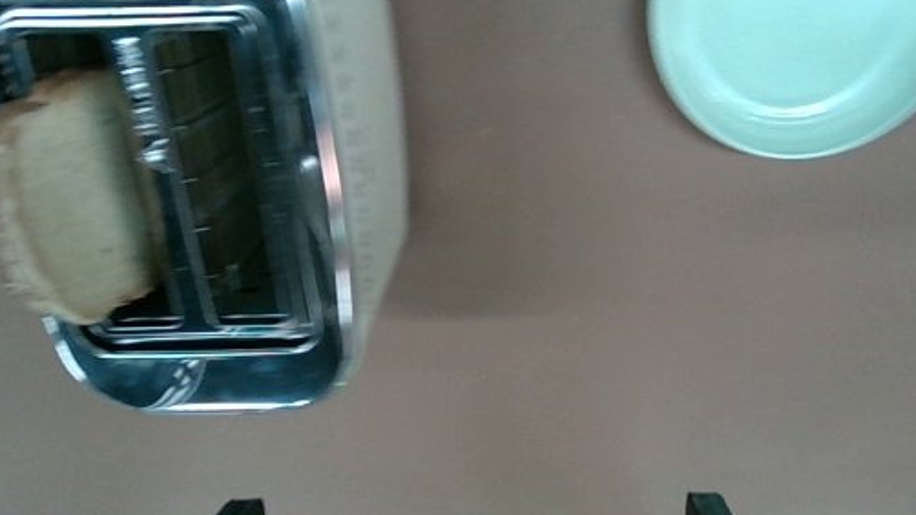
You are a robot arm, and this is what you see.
compared to the toaster, the bread slice is more to the left in this shot.
The answer for where the toaster is vertically in the image relative to the bread slice is up.
